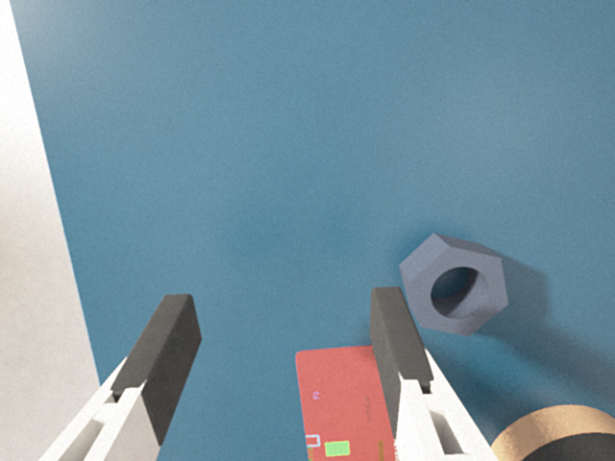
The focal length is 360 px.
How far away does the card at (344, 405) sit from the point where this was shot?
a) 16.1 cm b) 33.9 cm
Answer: a
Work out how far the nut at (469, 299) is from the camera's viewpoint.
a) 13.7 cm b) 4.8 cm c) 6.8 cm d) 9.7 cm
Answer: a
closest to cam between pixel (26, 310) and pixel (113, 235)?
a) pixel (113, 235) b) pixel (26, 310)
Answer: a
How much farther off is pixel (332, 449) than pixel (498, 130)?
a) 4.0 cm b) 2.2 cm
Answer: a
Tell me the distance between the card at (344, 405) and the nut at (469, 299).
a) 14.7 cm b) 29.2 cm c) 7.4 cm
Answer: c
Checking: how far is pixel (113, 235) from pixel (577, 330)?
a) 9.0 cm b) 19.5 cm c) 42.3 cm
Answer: b
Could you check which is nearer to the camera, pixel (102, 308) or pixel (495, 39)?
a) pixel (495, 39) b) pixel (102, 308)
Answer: a
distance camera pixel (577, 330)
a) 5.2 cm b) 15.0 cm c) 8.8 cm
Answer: b
